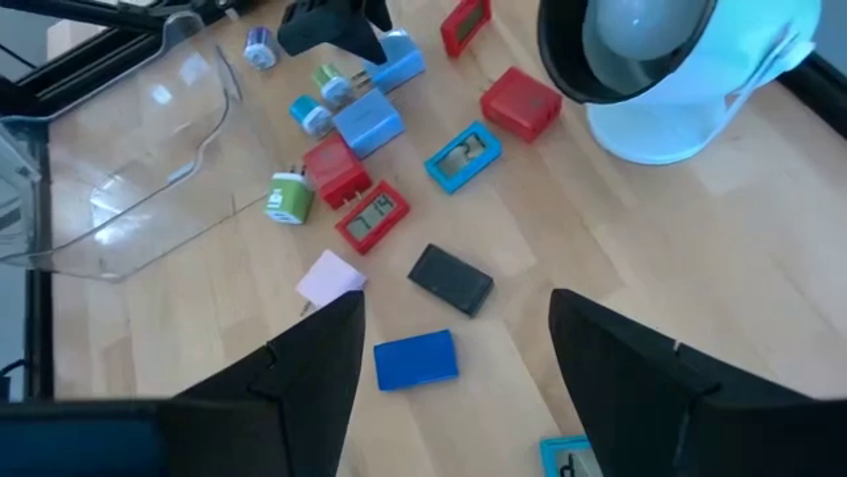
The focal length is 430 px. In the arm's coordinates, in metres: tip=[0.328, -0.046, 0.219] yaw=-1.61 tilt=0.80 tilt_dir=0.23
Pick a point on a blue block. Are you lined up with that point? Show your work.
Blue block: pixel (416, 359)
Going straight down, the gripper lands at: (519, 381)
Error right in the image ≈ -0.075 m
Error up in the image ≈ 0.016 m
Image right, in the arm's axes = (cos(yaw), sin(yaw)) = (cos(-1.61), sin(-1.61)) = (-0.039, -0.999)
Image up, in the arm's axes = (-sin(yaw), cos(yaw)) = (0.999, -0.039)
Move = error right × image right + error up × image up = -0.075 × (-0.039, -0.999) + 0.016 × (0.999, -0.039) = (0.019, 0.074) m
Goal = tip + move = (0.328, -0.046) + (0.019, 0.074) = (0.347, 0.028) m
Length of the move = √(0.019² + 0.074²) = 0.076 m
Lined up (within 0.02 m)? 0.076 ≥ 0.02, so no
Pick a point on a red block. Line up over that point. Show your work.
Red block: pixel (522, 104)
Going straight down, the gripper lands at: (519, 381)
Error right in the image ≈ 0.023 m
Error up in the image ≈ 0.225 m
Image right, in the arm's axes = (cos(yaw), sin(yaw)) = (cos(-1.61), sin(-1.61)) = (-0.039, -0.999)
Image up, in the arm's axes = (-sin(yaw), cos(yaw)) = (0.999, -0.039)
Move = error right × image right + error up × image up = 0.023 × (-0.039, -0.999) + 0.225 × (0.999, -0.039) = (0.224, -0.032) m
Goal = tip + move = (0.328, -0.046) + (0.224, -0.032) = (0.552, -0.078) m
Length of the move = √(0.224² + (-0.032)²) = 0.226 m
Lined up already (within 0.02 m)? 0.226 ≥ 0.02, so no
